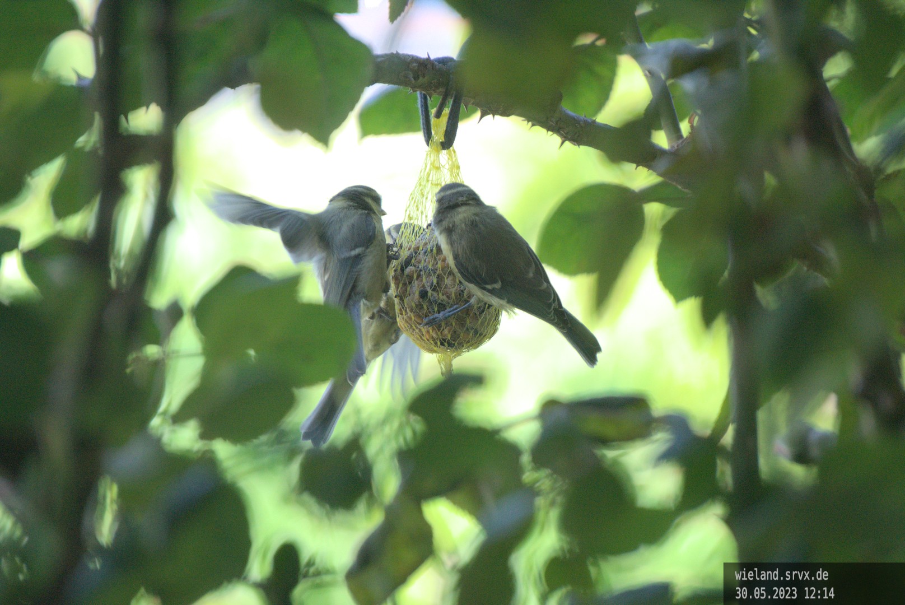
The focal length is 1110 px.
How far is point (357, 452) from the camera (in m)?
0.274
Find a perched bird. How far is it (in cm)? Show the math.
Location: (332, 261)
Endpoints: (314, 214), (363, 373)
Apparent size = sqrt((363 - 314)^2 + (373 - 214)^2) = 166 px
True size ≈ 9.5 cm
Depth = focal length * true size / apparent size = 1110 * 9.5 / 166 = 63.5 cm
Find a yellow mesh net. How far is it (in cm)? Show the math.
Location: (433, 269)
Endpoints: (432, 117), (446, 374)
Apparent size = sqrt((446 - 432)^2 + (374 - 117)^2) = 257 px
True size ≈ 14.2 cm
Depth = focal length * true size / apparent size = 1110 * 14.2 / 257 = 61.3 cm
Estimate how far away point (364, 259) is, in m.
0.633
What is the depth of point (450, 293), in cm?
60.7
